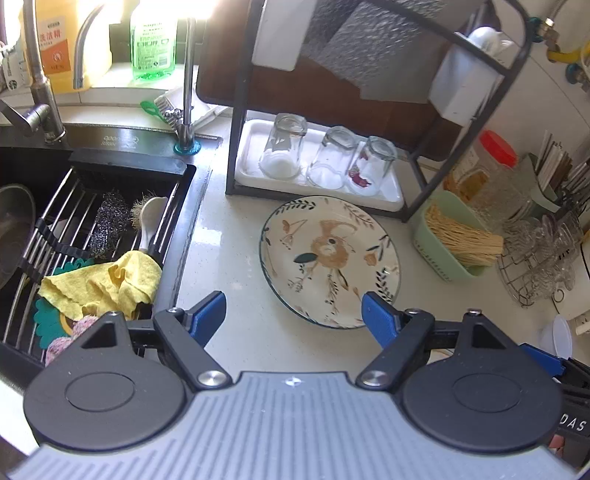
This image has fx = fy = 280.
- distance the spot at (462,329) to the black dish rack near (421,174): 38.2cm
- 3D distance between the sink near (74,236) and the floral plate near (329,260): 42.0cm
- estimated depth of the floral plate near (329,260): 35.9cm
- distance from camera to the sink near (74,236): 36.4cm
